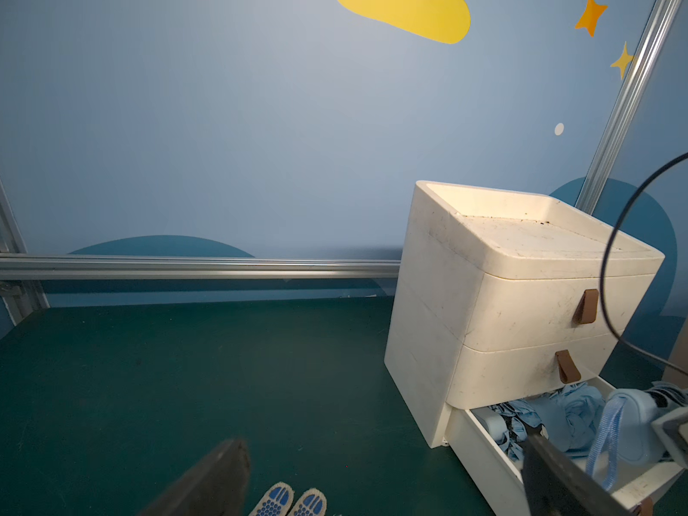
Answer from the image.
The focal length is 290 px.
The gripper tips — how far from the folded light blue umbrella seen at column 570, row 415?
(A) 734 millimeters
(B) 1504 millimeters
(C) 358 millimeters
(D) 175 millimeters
(C) 358 millimeters
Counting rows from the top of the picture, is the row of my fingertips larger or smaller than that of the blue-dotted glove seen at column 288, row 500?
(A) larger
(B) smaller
(B) smaller
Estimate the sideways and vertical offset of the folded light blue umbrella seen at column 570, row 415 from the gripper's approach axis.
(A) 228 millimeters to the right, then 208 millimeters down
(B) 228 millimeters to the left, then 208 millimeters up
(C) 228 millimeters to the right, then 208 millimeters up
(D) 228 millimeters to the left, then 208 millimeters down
(A) 228 millimeters to the right, then 208 millimeters down
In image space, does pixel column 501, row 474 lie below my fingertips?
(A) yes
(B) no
(A) yes
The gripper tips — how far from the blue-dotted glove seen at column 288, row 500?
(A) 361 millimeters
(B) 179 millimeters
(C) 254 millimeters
(C) 254 millimeters
